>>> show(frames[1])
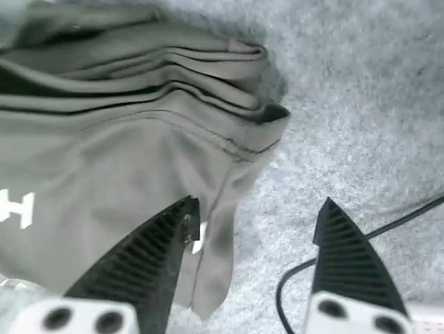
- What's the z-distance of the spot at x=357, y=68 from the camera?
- 14.8 centimetres
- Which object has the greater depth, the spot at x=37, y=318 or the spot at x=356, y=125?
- the spot at x=356, y=125
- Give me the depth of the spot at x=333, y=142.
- 16.8 centimetres
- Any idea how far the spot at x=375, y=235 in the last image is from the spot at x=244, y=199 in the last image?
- 9.2 centimetres
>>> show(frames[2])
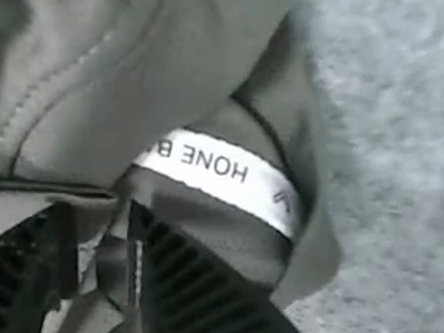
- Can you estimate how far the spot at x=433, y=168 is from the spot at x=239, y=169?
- 4.1 centimetres
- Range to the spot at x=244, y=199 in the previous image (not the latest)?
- 18.8 centimetres
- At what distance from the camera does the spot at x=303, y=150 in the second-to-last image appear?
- 17.0 centimetres
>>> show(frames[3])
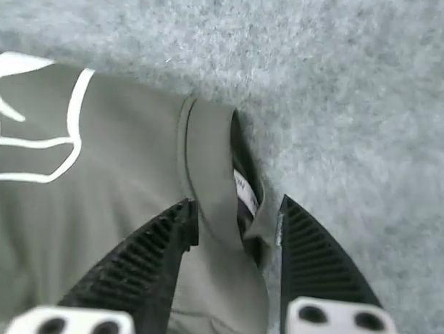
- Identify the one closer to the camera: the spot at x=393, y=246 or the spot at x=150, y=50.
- the spot at x=150, y=50
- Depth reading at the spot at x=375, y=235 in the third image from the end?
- 20.6 centimetres
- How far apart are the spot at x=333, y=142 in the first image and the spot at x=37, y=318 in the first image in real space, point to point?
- 14.8 centimetres
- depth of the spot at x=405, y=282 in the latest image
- 19.7 centimetres
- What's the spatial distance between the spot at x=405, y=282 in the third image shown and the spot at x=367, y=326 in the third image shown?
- 14.8 centimetres
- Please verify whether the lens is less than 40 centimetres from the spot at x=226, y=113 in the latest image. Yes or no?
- yes
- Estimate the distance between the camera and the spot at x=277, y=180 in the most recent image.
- 18.0 centimetres
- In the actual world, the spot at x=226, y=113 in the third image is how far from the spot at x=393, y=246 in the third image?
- 12.3 centimetres
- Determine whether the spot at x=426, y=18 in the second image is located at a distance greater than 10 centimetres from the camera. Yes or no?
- yes
